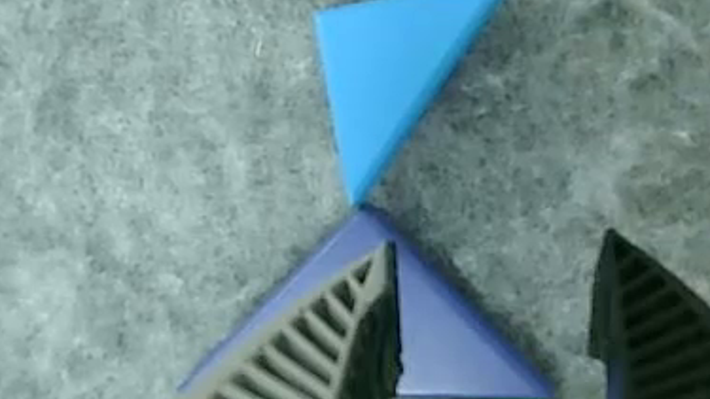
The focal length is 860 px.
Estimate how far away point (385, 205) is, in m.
0.154
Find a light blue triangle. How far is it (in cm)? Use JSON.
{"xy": [390, 50], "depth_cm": 14.2}
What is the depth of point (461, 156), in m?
0.153
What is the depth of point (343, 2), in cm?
15.1
